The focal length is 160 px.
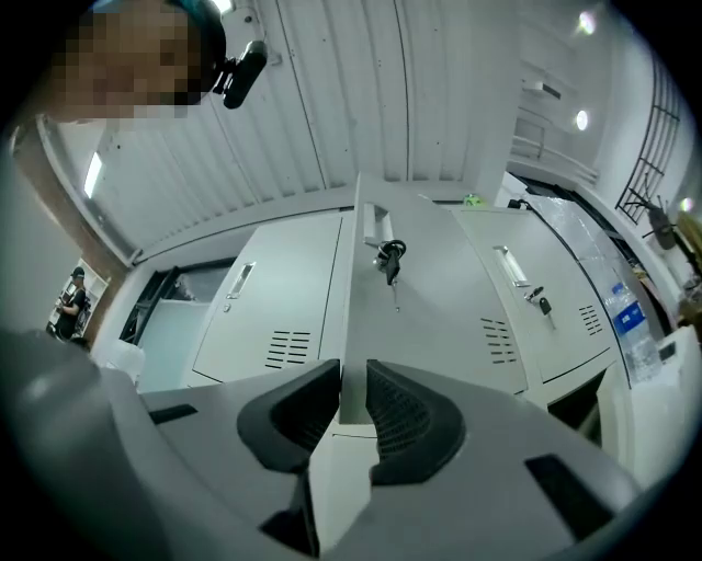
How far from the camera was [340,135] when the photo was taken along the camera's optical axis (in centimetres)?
101.9

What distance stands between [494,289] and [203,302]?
215.8cm

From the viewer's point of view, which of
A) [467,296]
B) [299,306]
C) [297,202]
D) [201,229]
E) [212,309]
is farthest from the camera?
[201,229]

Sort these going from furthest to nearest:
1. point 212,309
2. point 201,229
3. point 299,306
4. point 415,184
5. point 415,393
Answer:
point 201,229 > point 415,184 > point 212,309 > point 299,306 > point 415,393

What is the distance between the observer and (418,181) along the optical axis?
125.1 centimetres

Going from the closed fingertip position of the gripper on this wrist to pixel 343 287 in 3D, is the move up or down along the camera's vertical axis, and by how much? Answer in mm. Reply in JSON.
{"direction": "up", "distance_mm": 40}

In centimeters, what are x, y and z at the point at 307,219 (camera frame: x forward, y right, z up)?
(45.4, -12.4, 17.5)

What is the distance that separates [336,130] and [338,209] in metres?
0.624

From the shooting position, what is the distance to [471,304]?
189mm

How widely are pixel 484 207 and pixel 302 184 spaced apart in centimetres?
143.1

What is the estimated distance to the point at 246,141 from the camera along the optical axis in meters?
1.009

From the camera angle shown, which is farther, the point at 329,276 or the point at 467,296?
the point at 329,276

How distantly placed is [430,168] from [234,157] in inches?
67.69

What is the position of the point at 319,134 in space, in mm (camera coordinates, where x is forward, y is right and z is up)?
(1011, -235, 1115)

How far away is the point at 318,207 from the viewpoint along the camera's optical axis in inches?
52.12

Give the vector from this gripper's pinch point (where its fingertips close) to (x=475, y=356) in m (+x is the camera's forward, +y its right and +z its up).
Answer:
(0.045, 0.148, -0.033)

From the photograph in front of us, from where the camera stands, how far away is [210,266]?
177.2 cm

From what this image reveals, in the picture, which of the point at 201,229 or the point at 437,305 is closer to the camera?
the point at 437,305

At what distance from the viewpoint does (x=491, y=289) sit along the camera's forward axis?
9.03 inches

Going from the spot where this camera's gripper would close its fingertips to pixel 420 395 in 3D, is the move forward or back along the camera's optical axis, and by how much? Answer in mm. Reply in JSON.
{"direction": "back", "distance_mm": 47}

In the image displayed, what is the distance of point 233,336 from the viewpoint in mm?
255

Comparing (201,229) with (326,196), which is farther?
(201,229)

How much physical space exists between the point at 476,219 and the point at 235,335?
1.935 feet

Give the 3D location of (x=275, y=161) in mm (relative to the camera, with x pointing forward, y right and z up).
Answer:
(1171, -640, 1019)

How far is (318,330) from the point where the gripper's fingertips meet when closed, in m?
0.144

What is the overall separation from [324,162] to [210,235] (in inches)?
59.52

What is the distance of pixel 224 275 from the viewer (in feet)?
5.211
